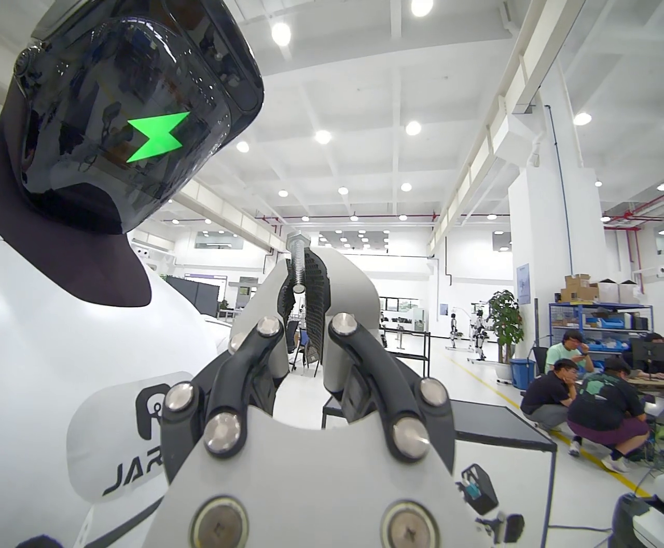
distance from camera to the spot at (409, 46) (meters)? 3.15
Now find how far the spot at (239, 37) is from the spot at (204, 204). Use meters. 6.68
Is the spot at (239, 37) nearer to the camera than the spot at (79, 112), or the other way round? spot at (79, 112)
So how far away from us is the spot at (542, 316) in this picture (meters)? 3.86
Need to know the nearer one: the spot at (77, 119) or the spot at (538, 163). spot at (77, 119)
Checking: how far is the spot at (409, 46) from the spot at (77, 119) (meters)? 4.30
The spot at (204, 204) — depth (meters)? 6.14
